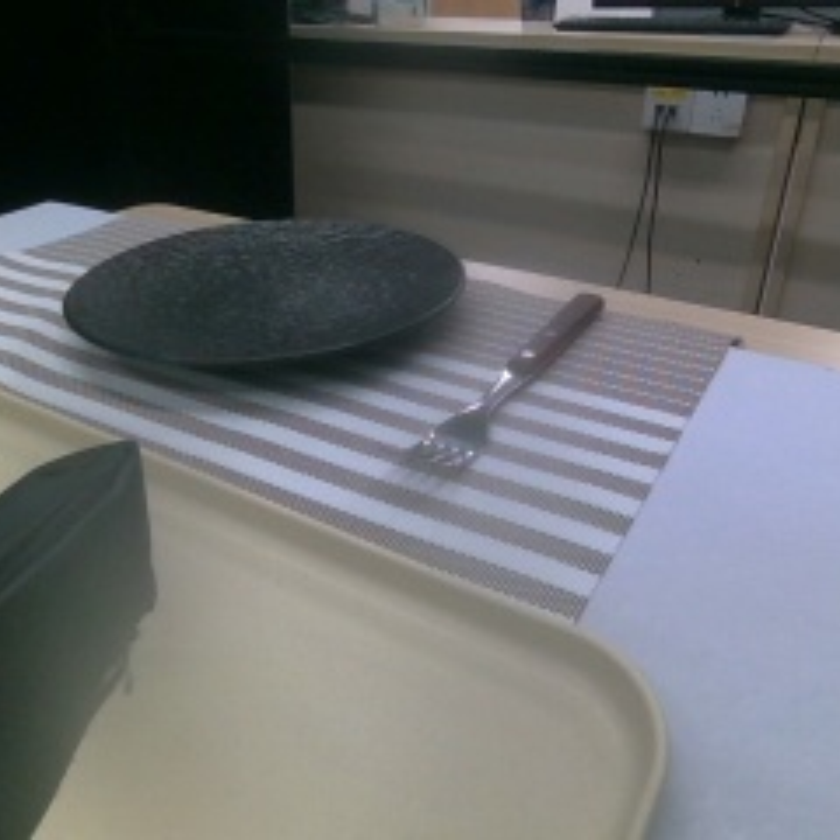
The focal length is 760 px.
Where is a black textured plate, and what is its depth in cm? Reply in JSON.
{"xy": [250, 292], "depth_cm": 42.7}
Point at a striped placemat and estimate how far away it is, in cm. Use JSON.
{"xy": [302, 428], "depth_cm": 31.6}
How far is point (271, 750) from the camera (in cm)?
18.1
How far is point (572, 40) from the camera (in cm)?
129.3
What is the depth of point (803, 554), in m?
0.248
